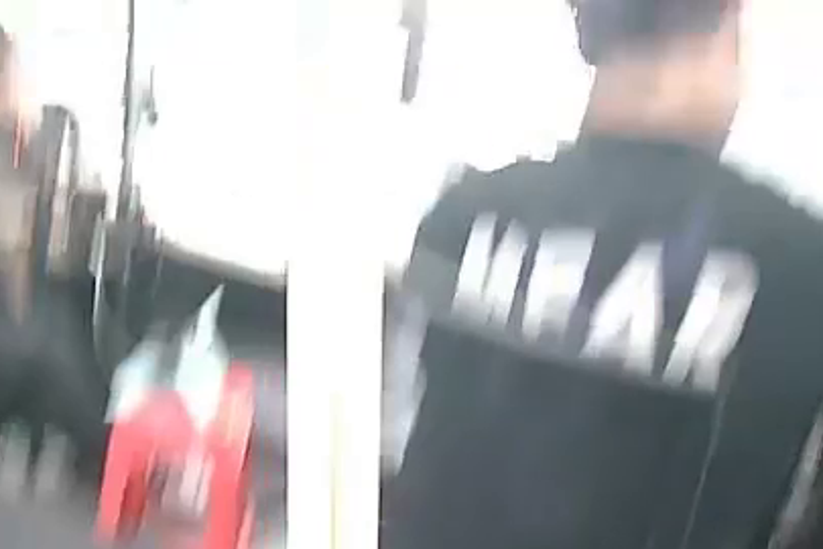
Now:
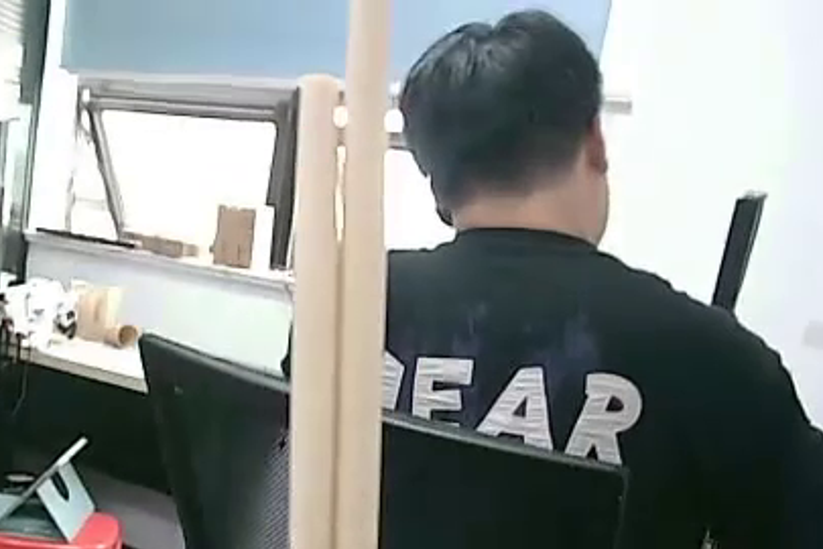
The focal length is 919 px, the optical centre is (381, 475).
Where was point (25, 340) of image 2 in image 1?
[157, 232]
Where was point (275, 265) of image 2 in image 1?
hidden
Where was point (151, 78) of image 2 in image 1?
out of view
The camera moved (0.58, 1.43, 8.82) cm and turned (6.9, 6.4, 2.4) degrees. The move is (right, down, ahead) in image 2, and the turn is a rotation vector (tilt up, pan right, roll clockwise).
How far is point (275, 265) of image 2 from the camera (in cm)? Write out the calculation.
In image 1: hidden, so can't triangulate
Estimated depth ≈ 225.2 cm
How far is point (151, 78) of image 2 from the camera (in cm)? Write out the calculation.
In image 1: out of view, so can't triangulate
Estimated depth ≈ 234.3 cm
